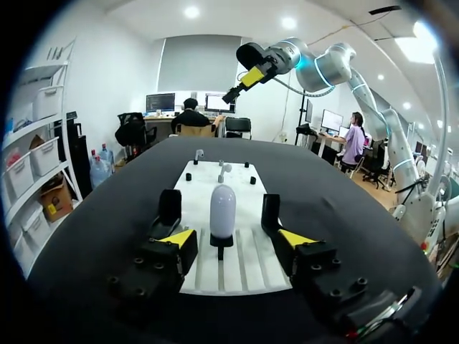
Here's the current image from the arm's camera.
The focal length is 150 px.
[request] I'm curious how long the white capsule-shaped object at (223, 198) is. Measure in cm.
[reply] 4.9 centimetres.
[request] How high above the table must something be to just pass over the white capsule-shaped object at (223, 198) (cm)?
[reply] 6.9 centimetres.
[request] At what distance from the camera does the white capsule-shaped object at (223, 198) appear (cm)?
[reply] 12.8 centimetres.
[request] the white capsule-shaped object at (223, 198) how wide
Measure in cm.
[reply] 2.1 centimetres.
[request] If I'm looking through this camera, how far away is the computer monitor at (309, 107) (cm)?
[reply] 200.8 centimetres.
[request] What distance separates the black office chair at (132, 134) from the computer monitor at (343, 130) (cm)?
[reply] 356.7 centimetres.
